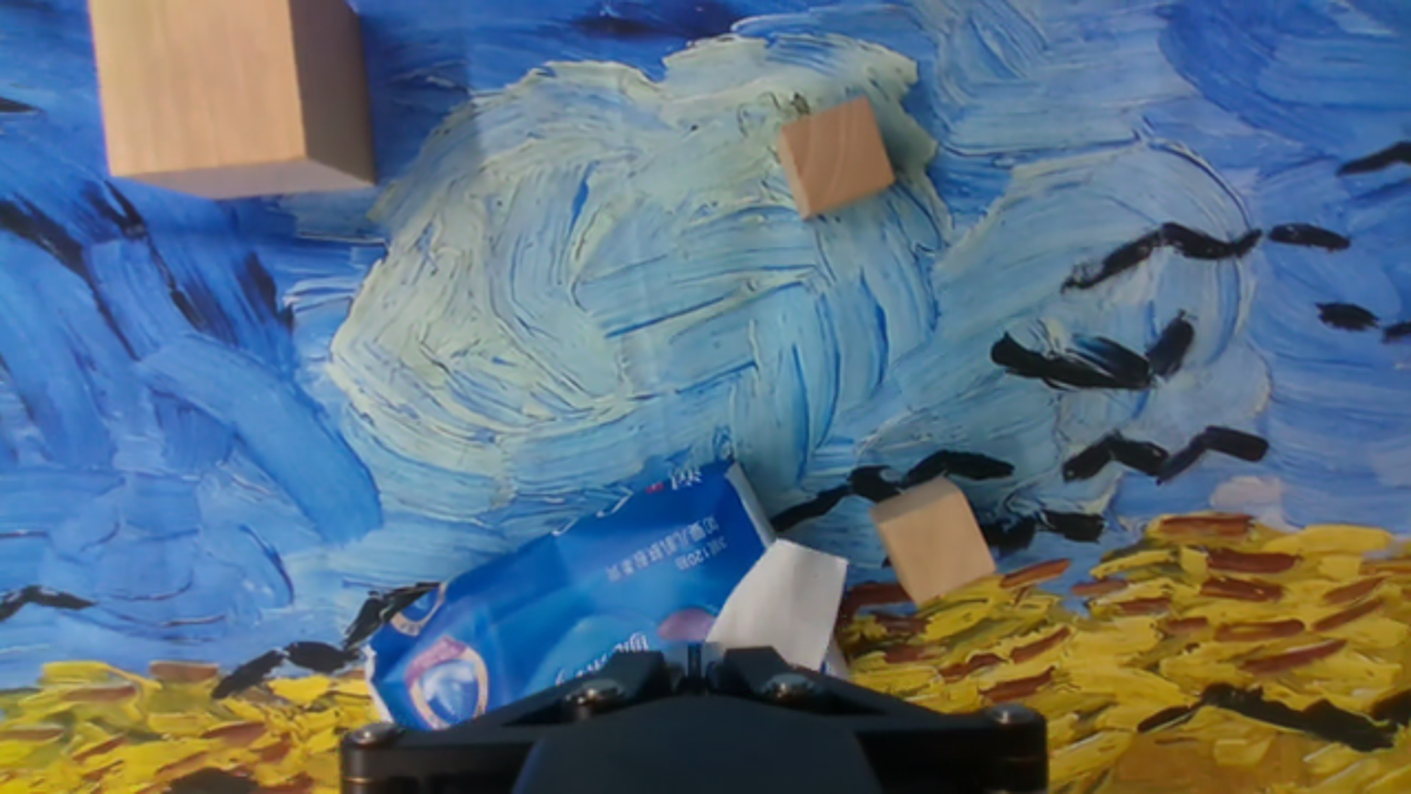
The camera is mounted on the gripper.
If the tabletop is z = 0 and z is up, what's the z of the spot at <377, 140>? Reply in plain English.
The spot at <377, 140> is 0 centimetres above the tabletop.

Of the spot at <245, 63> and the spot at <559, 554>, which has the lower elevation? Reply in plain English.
The one that's lower is the spot at <559, 554>.

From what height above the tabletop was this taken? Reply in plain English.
The lens's height over the tabletop is 35 centimetres.

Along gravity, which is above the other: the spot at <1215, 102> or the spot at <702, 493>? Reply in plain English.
The one that's higher is the spot at <702, 493>.

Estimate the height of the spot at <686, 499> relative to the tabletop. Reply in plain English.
Relative to the tabletop, the height of the spot at <686, 499> is 3 centimetres.

